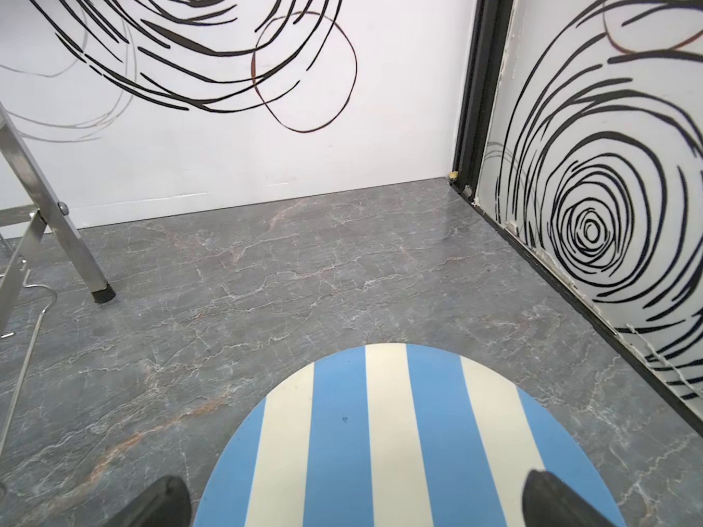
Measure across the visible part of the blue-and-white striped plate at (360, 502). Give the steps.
Actual size ≈ 19.9 cm
Edges: (212, 474), (597, 474)
Size in pixels = 597 - 212 = 385 px
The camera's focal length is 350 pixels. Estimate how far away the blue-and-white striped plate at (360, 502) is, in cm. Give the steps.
Depth = focal length * actual size / size in pixels = 350 * 19.9 / 385 = 18.1 cm
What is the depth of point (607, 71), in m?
0.290
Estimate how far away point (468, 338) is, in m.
0.259
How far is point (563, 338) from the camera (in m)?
0.256
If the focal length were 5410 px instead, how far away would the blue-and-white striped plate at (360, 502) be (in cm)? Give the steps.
Depth = focal length * actual size / size in pixels = 5410 * 19.9 / 385 = 279.6 cm
